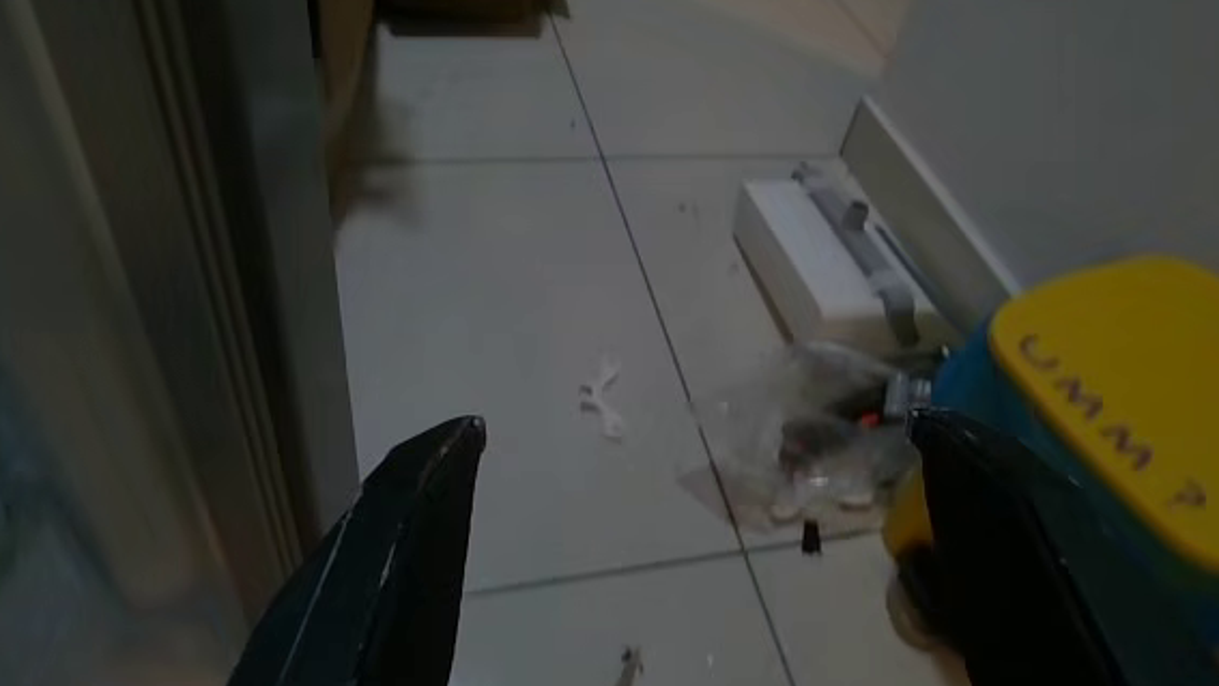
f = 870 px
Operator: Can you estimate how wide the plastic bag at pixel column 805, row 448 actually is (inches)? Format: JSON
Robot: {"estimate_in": 7.3}
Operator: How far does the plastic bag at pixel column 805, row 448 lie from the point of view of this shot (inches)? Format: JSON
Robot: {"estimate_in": 35.3}
